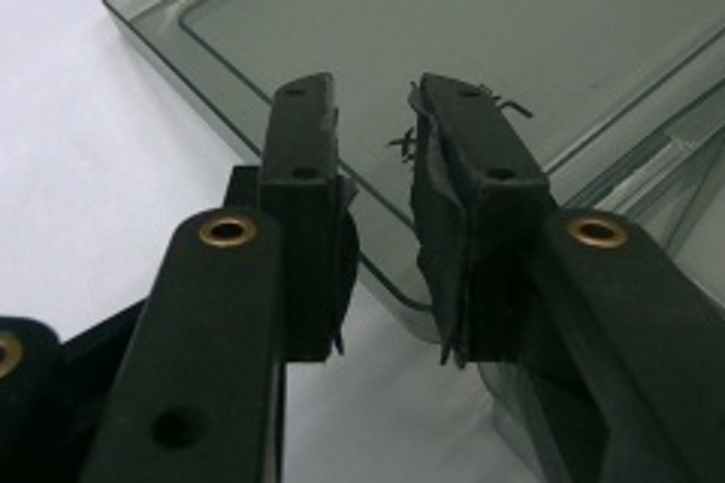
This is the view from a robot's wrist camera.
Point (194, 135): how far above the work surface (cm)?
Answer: Its height is 0.0 centimetres.
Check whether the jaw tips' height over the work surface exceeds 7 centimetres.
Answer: no
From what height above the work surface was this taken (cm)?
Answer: It's 12.2 centimetres up.
